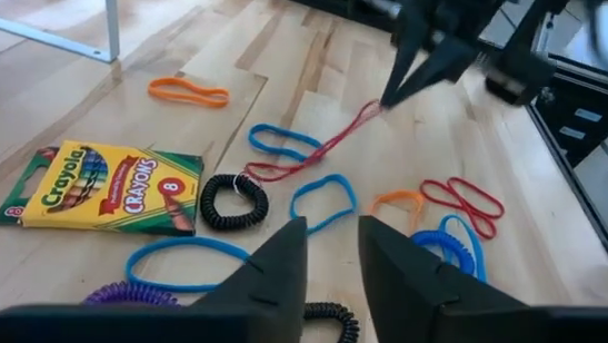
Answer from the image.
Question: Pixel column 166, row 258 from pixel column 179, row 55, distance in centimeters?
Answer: 26.3 centimetres

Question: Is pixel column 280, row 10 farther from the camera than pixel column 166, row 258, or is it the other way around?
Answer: Pixel column 280, row 10

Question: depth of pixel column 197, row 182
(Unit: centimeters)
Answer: 26.0 centimetres

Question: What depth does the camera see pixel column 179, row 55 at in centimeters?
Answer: 40.2 centimetres

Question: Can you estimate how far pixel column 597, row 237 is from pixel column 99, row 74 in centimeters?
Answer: 50.7 centimetres

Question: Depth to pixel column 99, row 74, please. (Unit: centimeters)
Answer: 34.0 centimetres

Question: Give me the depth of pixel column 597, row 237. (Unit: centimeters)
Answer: 35.0 centimetres

